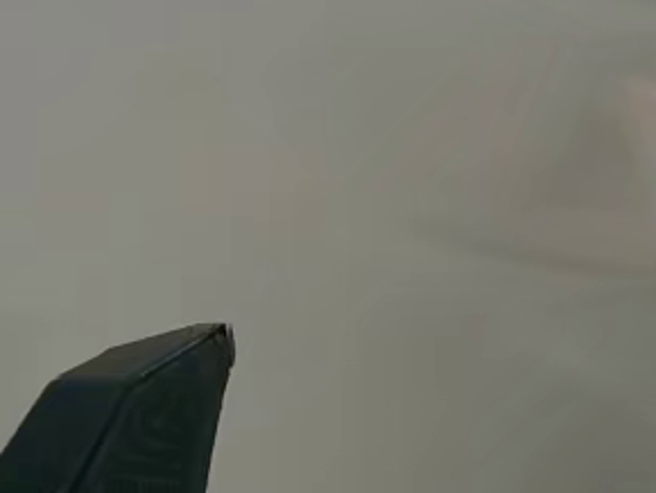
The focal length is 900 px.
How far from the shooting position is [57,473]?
0.067 meters

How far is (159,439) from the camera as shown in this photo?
0.260 feet

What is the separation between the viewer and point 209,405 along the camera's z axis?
0.305 ft

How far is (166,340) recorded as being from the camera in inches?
3.60

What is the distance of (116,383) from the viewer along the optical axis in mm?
76
